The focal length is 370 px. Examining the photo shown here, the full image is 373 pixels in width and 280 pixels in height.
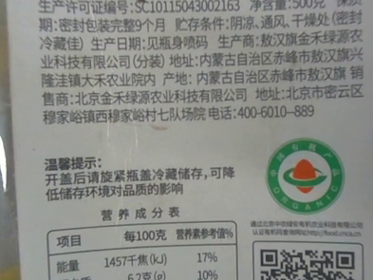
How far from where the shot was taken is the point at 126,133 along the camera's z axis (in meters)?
0.060

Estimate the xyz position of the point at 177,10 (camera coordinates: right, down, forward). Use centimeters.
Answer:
(-0.1, -2.1, 6.0)

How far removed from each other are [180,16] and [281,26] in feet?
0.053

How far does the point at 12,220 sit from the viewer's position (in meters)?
0.064

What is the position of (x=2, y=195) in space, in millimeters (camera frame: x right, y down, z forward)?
(-31, 9, 64)

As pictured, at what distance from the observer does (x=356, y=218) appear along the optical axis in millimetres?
57

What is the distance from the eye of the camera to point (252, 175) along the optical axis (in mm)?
59

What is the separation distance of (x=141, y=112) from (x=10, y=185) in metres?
0.026

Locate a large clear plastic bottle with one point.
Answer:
(188, 102)

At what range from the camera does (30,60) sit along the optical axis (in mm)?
60

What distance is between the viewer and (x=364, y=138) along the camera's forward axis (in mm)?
58

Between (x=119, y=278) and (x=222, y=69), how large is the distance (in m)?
0.037

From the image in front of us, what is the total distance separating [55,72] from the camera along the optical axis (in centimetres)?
6.0

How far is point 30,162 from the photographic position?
0.198 ft
